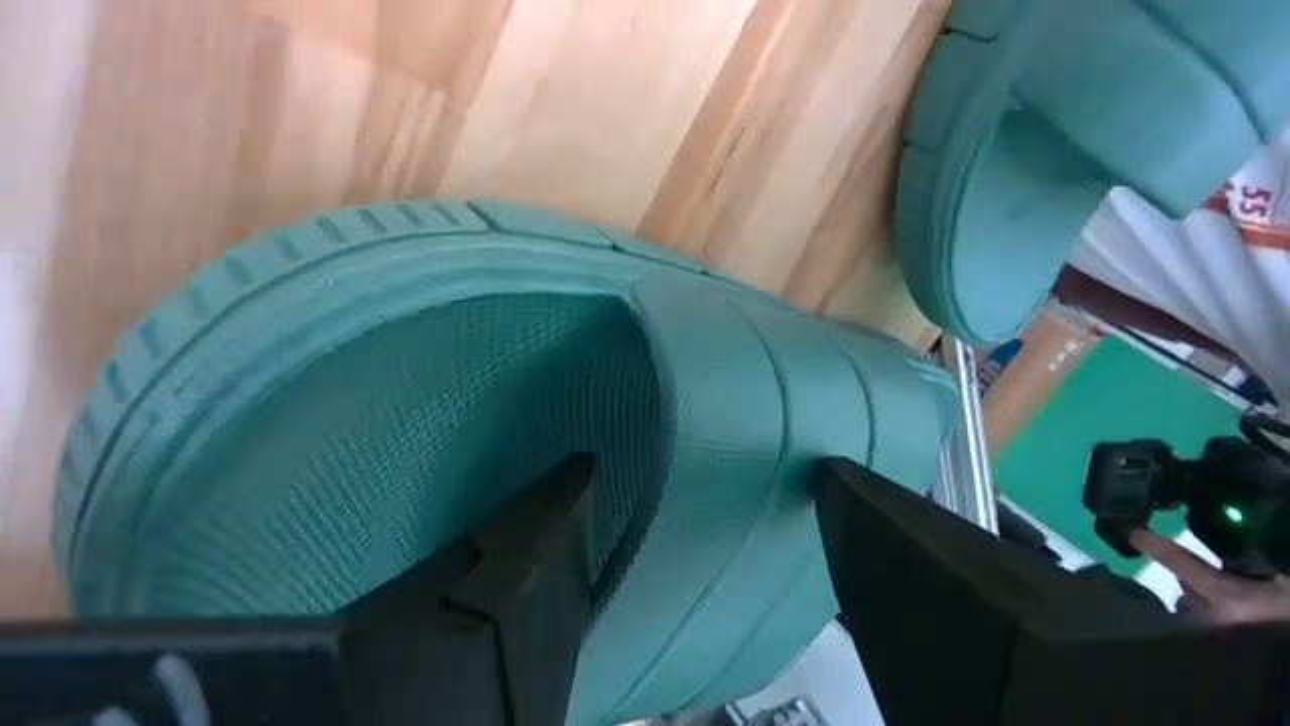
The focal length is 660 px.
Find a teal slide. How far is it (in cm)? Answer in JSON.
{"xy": [1091, 93], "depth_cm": 13.7}
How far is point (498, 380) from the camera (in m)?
0.102
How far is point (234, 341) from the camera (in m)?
0.074
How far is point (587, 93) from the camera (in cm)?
11.1
